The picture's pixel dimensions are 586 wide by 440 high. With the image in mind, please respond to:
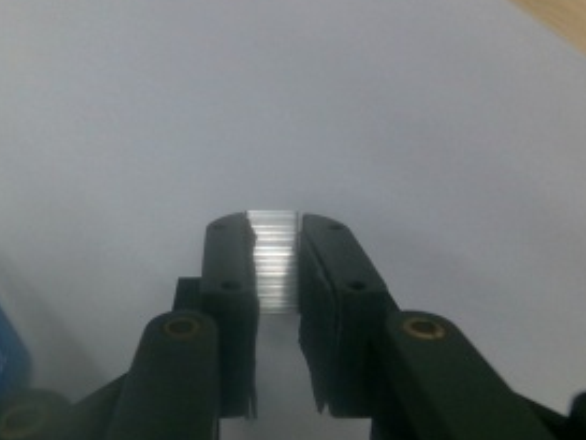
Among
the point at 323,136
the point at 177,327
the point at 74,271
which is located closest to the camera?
the point at 177,327

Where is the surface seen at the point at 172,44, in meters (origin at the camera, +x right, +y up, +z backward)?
(-0.039, 0.057, -0.147)

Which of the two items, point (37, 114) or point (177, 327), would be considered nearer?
point (177, 327)

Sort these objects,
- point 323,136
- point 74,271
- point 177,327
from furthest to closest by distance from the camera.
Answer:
point 323,136
point 74,271
point 177,327

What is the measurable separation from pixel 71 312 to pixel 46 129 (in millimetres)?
57

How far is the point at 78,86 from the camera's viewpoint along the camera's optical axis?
13.9cm

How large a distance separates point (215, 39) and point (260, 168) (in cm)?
4.8

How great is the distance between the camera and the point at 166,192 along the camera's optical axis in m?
0.130

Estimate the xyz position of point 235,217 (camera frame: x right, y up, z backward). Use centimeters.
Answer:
(-1.3, 0.0, -10.0)

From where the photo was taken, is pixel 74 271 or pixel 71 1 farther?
pixel 71 1

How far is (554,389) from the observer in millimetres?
124

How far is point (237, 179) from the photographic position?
0.134 m

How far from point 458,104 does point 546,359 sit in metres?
0.075

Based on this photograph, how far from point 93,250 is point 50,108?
4.9 centimetres

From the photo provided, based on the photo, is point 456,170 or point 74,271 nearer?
point 74,271

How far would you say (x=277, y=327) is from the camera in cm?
11.7

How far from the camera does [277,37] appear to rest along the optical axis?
15.1cm

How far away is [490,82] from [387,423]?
0.120 meters

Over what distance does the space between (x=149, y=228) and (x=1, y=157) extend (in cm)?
5.1

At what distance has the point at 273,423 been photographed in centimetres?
11.4

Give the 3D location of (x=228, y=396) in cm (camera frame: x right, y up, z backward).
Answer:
(-1.0, -2.7, -7.1)

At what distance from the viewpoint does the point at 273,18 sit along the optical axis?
15.3cm

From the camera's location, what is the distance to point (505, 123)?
148 millimetres
